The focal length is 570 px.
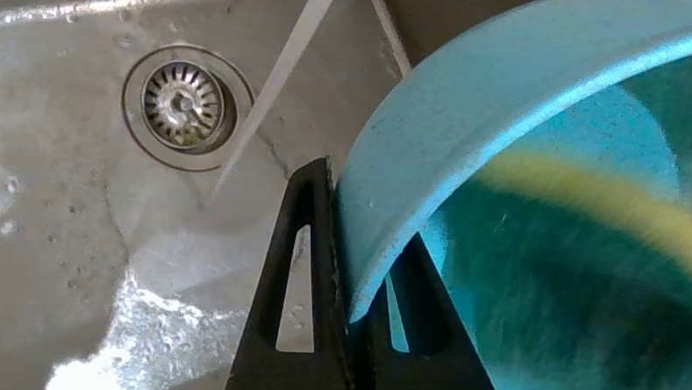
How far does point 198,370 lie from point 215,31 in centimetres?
29.3

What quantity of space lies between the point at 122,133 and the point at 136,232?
84 millimetres

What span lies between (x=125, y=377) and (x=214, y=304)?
0.086 metres

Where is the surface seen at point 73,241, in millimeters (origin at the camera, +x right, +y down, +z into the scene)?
(-205, 35, 415)

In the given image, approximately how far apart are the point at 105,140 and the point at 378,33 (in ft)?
0.978

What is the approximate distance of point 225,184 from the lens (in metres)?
0.486

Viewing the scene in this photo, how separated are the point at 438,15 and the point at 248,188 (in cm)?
23.8

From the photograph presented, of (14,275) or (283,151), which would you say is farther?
(283,151)

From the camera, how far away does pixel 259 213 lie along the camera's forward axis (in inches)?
19.41

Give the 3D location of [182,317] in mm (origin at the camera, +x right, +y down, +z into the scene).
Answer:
(-126, 96, 436)

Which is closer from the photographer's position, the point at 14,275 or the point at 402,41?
the point at 14,275

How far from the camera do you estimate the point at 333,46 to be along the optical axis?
0.584m

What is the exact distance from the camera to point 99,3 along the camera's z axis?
0.462 meters

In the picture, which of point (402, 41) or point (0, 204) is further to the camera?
point (402, 41)

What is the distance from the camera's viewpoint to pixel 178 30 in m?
0.495

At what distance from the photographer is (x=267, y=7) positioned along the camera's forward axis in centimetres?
53.7

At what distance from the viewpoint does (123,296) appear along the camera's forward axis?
42.0cm

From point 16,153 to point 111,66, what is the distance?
0.106 metres

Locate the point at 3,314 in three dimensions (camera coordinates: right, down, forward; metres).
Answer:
(-0.240, 0.084, 0.378)

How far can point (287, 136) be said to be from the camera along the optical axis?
529 mm

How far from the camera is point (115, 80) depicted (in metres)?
0.463
